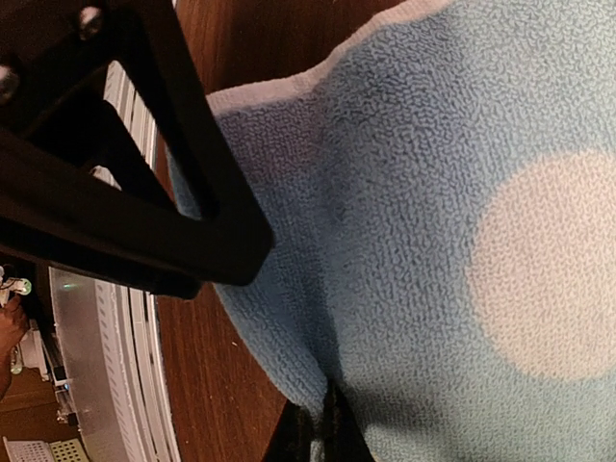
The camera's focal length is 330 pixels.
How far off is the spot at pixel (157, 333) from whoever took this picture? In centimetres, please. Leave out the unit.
17.4
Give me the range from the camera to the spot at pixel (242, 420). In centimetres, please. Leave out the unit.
12.8
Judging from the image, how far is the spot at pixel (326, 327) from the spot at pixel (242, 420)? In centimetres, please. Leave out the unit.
8.3
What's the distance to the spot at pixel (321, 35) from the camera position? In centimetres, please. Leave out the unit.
9.8
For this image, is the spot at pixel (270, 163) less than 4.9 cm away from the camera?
No
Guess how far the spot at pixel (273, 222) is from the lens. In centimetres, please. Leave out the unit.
9.2
